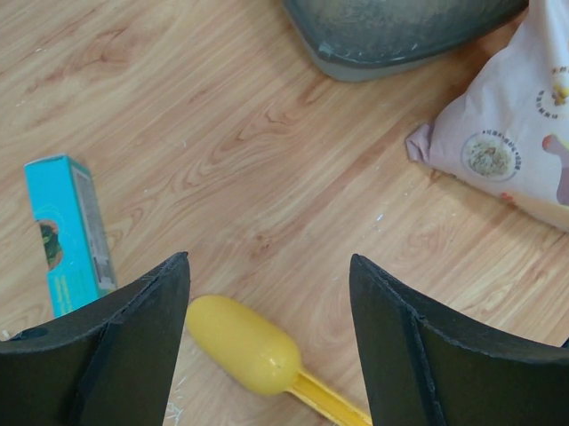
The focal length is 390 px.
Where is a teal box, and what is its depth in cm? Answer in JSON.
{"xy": [59, 179], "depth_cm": 34.8}
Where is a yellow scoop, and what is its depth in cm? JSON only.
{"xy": [244, 343], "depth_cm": 33.8}
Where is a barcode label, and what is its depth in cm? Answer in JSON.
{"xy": [83, 182], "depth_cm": 37.4}
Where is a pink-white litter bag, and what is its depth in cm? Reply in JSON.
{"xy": [535, 137], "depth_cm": 30.6}
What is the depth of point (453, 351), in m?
0.066
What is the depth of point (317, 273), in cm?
38.4
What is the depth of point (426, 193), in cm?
40.4
